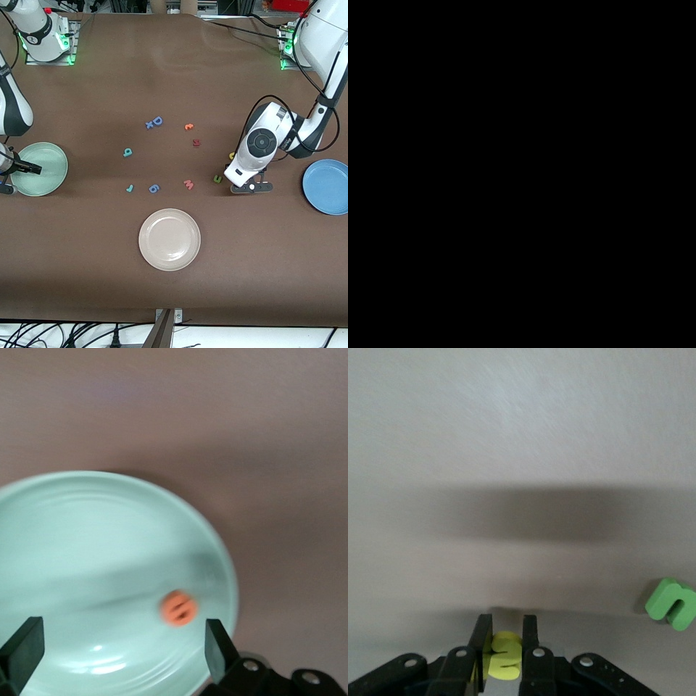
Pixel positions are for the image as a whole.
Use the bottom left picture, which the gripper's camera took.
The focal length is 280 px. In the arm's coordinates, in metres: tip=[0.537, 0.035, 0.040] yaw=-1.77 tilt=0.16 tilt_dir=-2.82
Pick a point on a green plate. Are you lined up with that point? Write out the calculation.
Green plate: at (57, 536)
Going straight down, the gripper lands at: (124, 589)
Offset right in the image ≈ -0.043 m
Offset up in the image ≈ 0.043 m
Image right, in the arm's axes = (cos(yaw), sin(yaw)) = (cos(-1.77), sin(-1.77)) = (-0.198, -0.980)
Image up, in the arm's axes = (-sin(yaw), cos(yaw)) = (0.980, -0.198)
Move = offset right × image right + offset up × image up = -0.043 × (-0.198, -0.980) + 0.043 × (0.980, -0.198) = (0.051, 0.034) m
New position = tip + move = (0.537, 0.035) + (0.051, 0.034) = (0.588, 0.069) m
Length of the move = √(0.051² + 0.034²) = 0.061 m
Lined up (within 0.02 m)? 0.061 ≥ 0.02, so no
